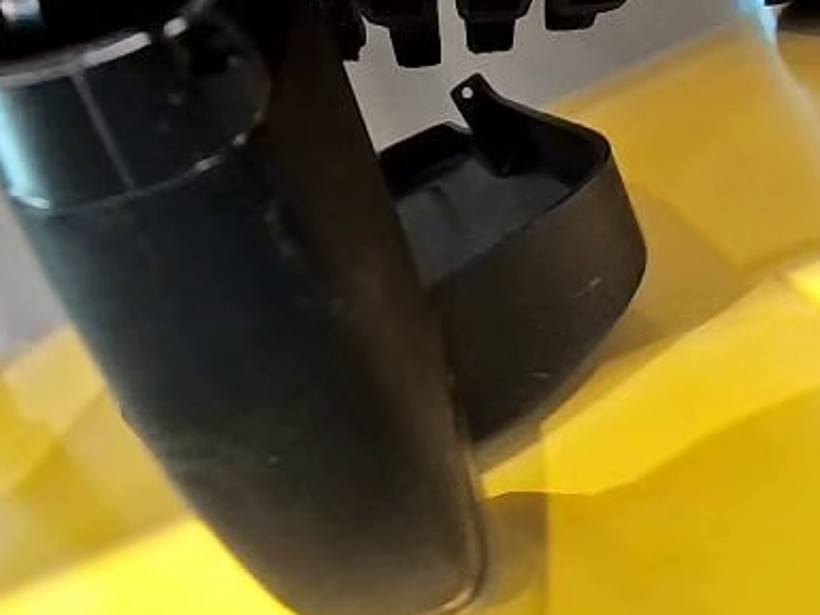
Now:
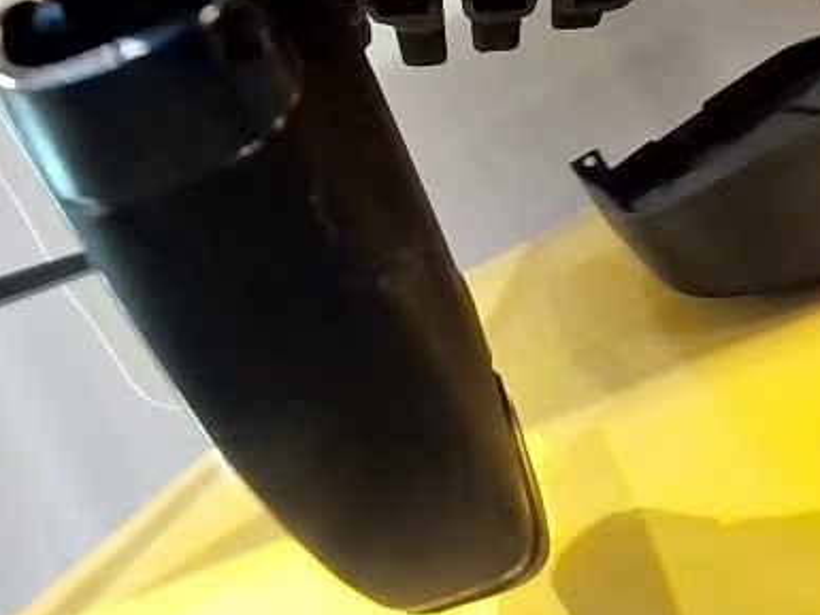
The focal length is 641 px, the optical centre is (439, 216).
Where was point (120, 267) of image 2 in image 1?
on the gripper
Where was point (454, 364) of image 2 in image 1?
on the gripper
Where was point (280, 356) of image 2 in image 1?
on the gripper
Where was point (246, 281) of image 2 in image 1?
on the gripper
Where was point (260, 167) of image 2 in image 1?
on the gripper
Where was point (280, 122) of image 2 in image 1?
on the gripper
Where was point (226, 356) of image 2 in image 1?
on the gripper
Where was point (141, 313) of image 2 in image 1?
on the gripper
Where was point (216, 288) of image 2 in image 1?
on the gripper
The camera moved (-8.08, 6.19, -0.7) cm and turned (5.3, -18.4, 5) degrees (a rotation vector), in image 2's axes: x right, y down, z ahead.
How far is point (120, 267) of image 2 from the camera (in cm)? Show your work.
In image 1: it moves with the camera, so can't triangulate
Depth ~ 5.5 cm
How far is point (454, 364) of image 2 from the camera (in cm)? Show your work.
In image 1: it moves with the camera, so can't triangulate
Depth ~ 6.7 cm
